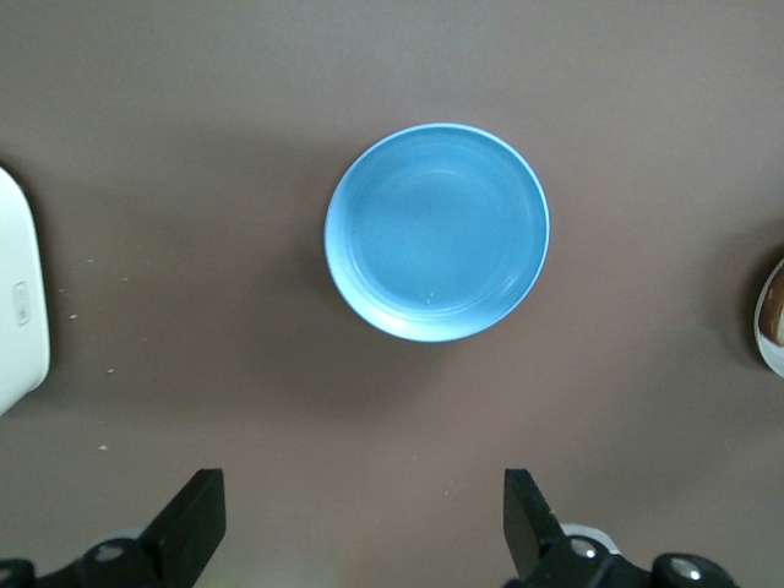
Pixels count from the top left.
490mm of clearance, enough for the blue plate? Yes.
